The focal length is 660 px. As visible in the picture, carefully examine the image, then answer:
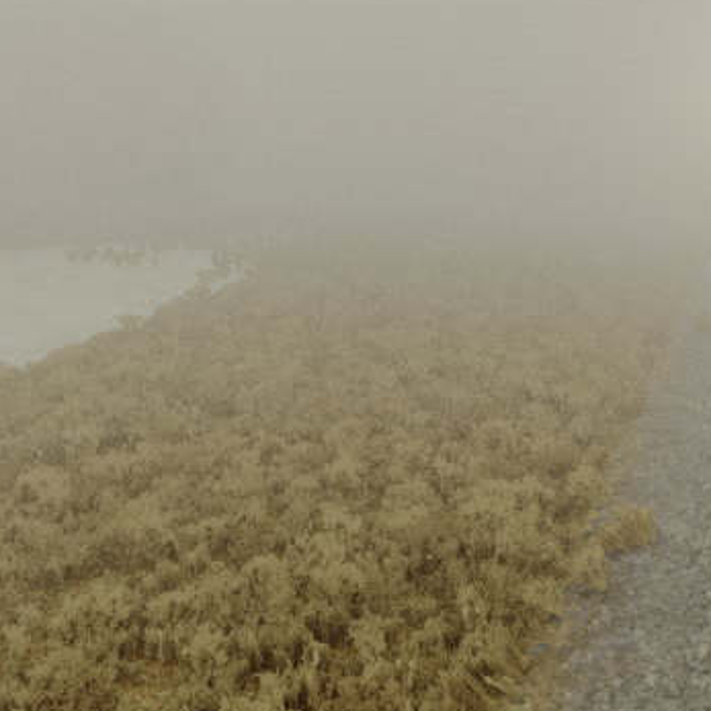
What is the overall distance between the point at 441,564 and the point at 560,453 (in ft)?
9.46

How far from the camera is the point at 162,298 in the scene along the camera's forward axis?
2514 centimetres

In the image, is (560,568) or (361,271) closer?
(560,568)

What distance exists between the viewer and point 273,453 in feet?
35.1

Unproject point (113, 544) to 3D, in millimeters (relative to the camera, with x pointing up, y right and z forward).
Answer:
(-2031, -2633, 8146)

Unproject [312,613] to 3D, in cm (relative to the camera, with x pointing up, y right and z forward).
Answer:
(-244, -36, 686)

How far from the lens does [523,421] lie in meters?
12.3

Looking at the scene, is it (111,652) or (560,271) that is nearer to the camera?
(111,652)

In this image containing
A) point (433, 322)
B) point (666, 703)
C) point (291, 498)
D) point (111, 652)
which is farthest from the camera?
point (433, 322)

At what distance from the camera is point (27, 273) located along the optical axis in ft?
99.7

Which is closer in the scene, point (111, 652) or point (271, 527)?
point (111, 652)

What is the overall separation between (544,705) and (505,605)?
53.9 inches

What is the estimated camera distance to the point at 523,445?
1097 centimetres

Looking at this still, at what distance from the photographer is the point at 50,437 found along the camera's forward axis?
35.8ft

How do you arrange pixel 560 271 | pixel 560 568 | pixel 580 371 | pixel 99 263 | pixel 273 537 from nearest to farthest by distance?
pixel 560 568
pixel 273 537
pixel 580 371
pixel 560 271
pixel 99 263

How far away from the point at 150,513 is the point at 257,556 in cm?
222

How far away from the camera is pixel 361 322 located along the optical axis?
18766 mm

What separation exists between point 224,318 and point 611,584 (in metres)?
13.9

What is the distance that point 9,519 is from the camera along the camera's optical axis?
9.07 m

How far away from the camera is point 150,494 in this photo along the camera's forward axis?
32.2 ft
